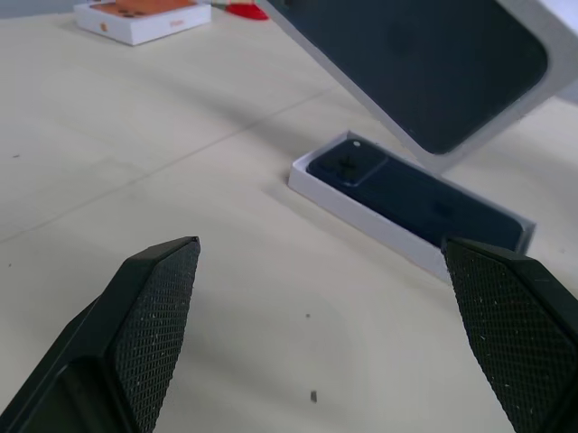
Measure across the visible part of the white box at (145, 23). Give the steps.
True size: about 17.5 cm
Endpoints: (76, 21), (199, 25)
Size in the image = sqrt((199 - 76)^2 + (25 - 21)^2) = 123 px
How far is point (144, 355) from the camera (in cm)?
6.6
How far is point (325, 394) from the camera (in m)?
0.164
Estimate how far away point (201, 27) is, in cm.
56.2
